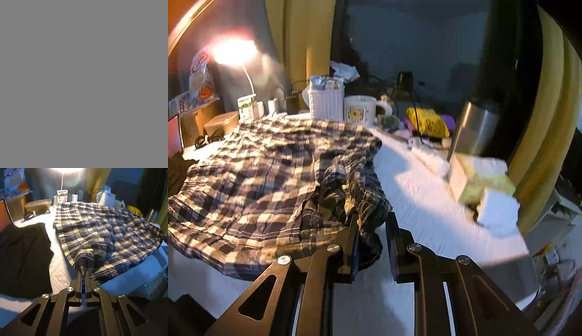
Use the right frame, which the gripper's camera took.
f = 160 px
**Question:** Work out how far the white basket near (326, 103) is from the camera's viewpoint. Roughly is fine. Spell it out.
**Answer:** thirty-nine centimetres

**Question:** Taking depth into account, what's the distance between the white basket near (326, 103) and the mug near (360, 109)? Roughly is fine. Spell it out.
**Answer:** ten centimetres

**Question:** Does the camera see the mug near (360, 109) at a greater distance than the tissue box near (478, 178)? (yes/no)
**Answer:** yes

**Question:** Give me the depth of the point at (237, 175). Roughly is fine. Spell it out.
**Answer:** twenty centimetres

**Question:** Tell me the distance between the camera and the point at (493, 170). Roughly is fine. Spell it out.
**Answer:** twenty-two centimetres

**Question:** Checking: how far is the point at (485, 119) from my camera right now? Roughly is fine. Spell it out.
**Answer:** twenty-three centimetres

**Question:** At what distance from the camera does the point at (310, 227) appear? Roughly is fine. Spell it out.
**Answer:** fourteen centimetres

